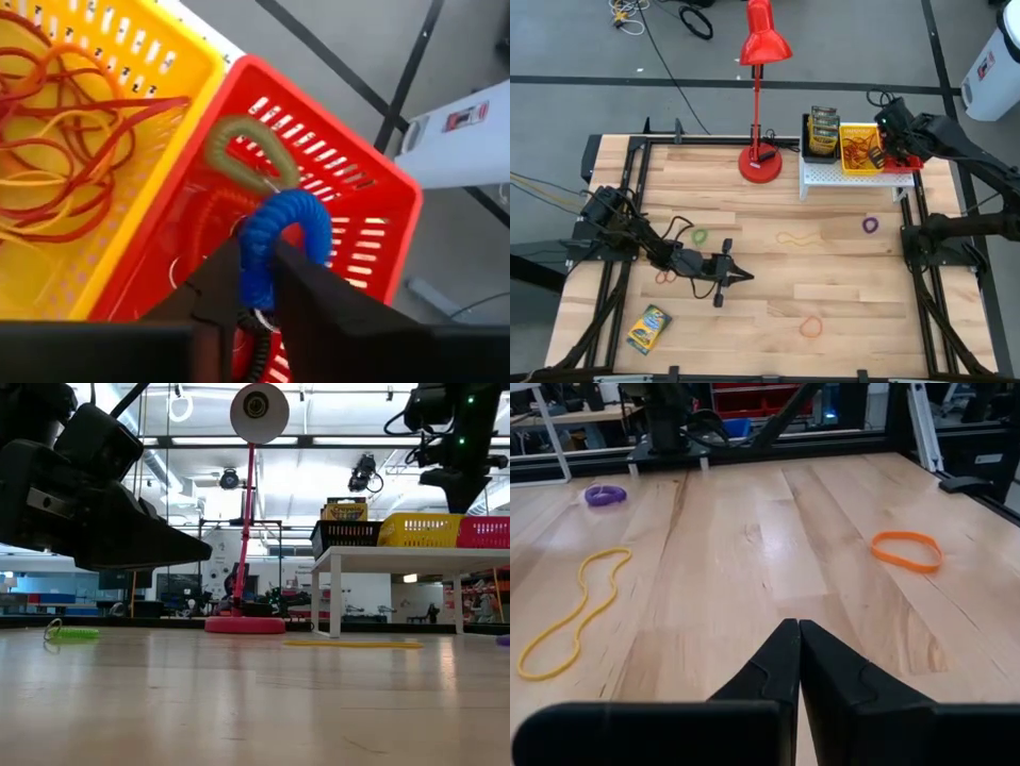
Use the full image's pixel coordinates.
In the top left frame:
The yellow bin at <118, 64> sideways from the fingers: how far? 6.0 centimeters to the left.
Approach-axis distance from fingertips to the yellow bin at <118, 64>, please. ~6.9 centimeters.
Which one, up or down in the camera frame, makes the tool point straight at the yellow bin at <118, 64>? Up.
